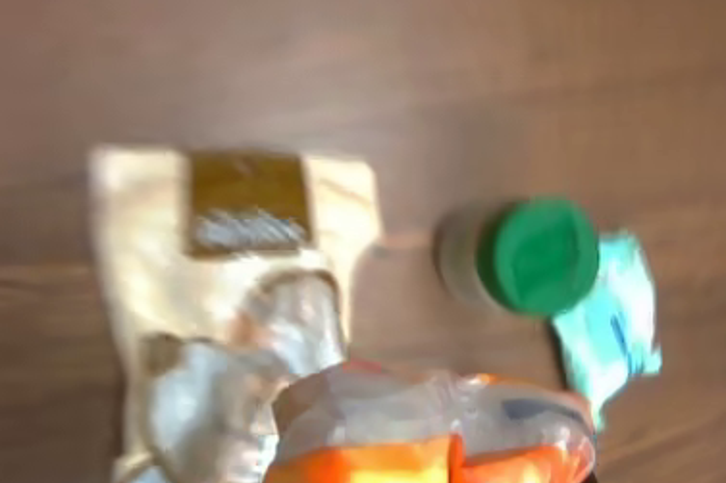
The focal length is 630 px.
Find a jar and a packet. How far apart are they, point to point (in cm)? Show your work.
Jar: at (517, 254), depth ≈ 33.4 cm
Packet: at (233, 229), depth ≈ 33.8 cm
Offset across the image ≈ 15.3 cm
Depth offset = 33.8 - 33.4 = 0.4 cm
Total distance = sqrt(offset across the image^2 + depth offset^2) = sqrt(15.3^2 + 0.4^2) = 15.3 cm
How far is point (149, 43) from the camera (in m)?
0.348
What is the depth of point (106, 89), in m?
0.340
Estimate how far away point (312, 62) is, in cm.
37.8
